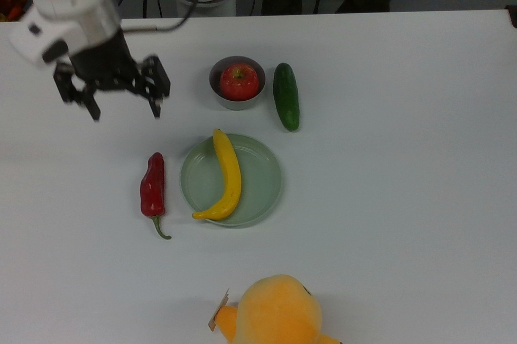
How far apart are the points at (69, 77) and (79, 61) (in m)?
0.07
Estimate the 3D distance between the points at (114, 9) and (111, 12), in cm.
0.8
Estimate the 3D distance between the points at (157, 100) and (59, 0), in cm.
20.8
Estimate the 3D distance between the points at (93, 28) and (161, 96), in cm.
15.0
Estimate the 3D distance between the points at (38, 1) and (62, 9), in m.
0.03
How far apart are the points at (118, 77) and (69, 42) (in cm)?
10.5
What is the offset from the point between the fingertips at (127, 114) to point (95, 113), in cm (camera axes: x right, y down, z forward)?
-4.5, 0.0, -0.8
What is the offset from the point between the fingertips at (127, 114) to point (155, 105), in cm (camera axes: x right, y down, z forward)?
4.8, -0.9, -2.8
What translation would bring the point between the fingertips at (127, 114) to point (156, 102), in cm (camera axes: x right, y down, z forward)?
5.0, -1.3, -3.4
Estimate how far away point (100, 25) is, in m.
0.53
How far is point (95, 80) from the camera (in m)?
0.63
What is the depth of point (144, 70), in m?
0.63
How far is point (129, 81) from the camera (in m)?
0.64
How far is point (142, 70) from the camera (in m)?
0.63
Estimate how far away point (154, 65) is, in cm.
62.2
